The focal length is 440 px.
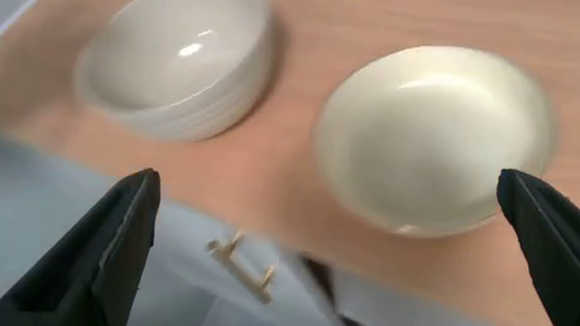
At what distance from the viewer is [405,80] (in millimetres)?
338

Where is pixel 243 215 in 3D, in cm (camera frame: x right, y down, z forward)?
(-3.2, 3.7, 31.2)

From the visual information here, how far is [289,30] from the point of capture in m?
0.453

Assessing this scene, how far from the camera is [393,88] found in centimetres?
33.9

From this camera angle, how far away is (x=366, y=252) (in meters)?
0.268

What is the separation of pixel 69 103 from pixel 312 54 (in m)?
0.257

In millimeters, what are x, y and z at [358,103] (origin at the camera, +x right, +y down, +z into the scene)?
(52, -45, 338)

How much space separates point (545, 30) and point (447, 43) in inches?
2.96

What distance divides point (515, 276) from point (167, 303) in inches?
33.93

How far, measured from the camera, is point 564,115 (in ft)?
0.975

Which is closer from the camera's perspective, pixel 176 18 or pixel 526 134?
pixel 526 134

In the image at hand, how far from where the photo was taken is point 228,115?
0.341 meters

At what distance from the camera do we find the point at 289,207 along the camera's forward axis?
30.7 cm

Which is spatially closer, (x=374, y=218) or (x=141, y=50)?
(x=374, y=218)

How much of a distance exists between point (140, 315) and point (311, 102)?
716 mm

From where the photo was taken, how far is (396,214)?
0.908ft

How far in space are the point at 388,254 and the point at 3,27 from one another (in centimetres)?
52.9

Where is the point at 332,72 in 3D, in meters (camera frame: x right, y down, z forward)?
(0.038, -0.079, 0.391)

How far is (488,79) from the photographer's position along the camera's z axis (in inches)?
12.27

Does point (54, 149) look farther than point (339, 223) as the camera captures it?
Yes

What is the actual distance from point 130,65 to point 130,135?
0.065 meters
